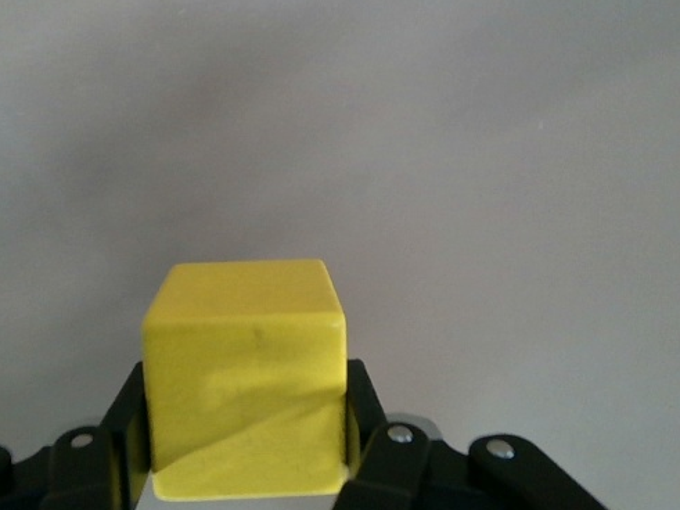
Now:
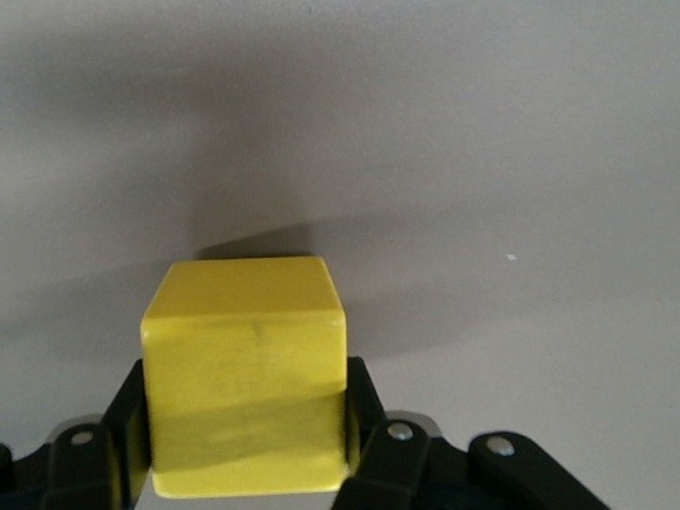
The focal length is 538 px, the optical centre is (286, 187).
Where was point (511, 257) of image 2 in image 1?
[553, 131]
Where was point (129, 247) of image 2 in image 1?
[339, 173]
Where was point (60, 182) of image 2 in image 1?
[298, 144]
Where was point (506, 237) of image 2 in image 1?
[547, 121]
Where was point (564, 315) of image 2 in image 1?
[590, 159]
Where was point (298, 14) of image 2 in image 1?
[415, 25]
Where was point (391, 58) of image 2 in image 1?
[467, 37]
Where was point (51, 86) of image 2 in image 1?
[289, 93]
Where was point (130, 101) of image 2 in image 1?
[332, 91]
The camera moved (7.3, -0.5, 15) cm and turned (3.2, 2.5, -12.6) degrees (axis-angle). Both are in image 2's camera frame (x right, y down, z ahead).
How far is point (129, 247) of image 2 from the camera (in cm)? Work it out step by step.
Match in image 1: (339, 173)
Lens distortion: small
Without the rotation = (339, 173) rotated by (-3.2, -2.5, 12.6) degrees = (314, 212)
Disparity in x = 314 - 129 = 185 px
Pixels from centre = 314 - 286 = 28 px
Depth = (focal length * move right - pixels from centre * move ahead) / disparity = (538 * 7.3 - 28 * 15) / 185 = (3927.4 - 420) / 185 = 3507.4 / 185 = 19.0 cm
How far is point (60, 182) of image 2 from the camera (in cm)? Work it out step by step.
Match in image 1: (298, 144)
Lens distortion: small
Without the rotation = (298, 144) rotated by (-3.2, -2.5, 12.6) degrees = (280, 175)
Disparity in x = 280 - 60 = 220 px
Pixels from centre = 280 - 286 = -6 px
Depth = (focal length * move right - pixels from centre * move ahead) / disparity = (538 * 7.3 - (-6) * 15) / 220 = (3927.4 - (-90)) / 220 = 4017.4 / 220 = 18.3 cm
